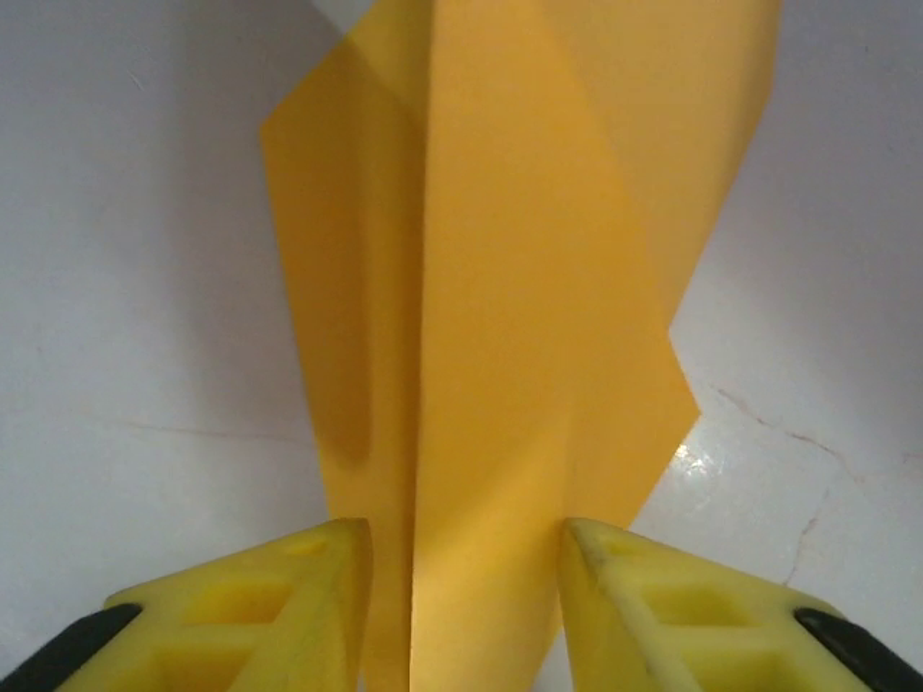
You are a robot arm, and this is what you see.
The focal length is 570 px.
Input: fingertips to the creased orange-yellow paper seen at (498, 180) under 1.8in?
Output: No
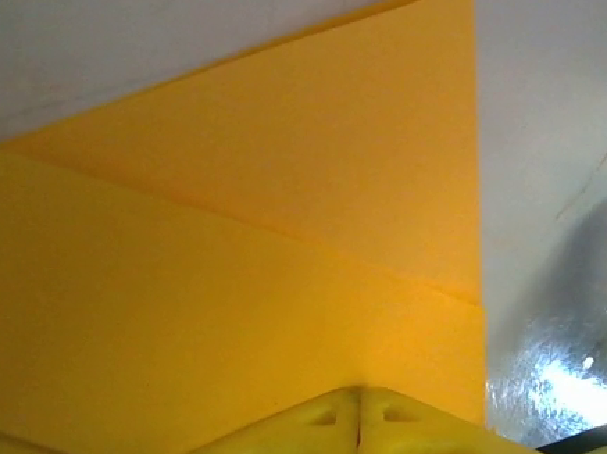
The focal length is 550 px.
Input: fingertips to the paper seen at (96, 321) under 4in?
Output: Yes
